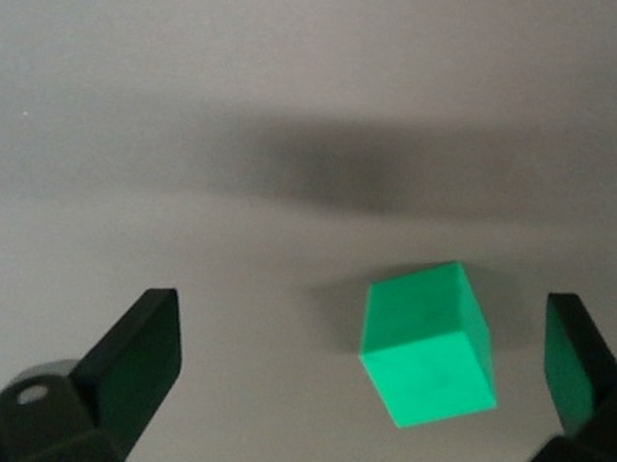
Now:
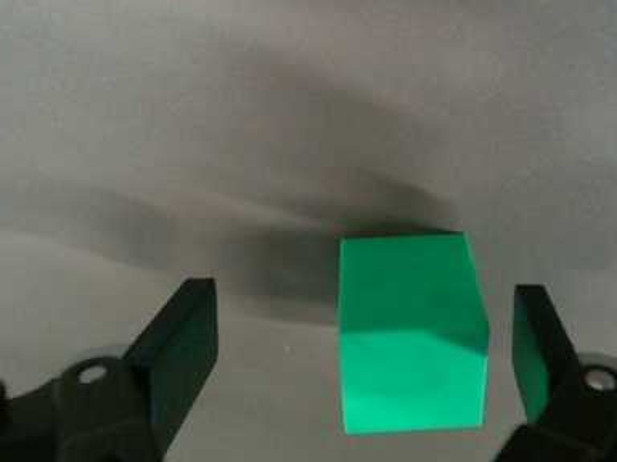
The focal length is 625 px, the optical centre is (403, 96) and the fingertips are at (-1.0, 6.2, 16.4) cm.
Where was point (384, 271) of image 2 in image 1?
[394, 302]
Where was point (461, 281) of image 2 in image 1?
[451, 299]
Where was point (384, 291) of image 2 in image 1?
[391, 317]
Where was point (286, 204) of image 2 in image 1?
[324, 260]
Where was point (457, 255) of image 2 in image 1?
[449, 280]
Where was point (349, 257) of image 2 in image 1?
[374, 297]
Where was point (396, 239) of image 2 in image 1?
[407, 277]
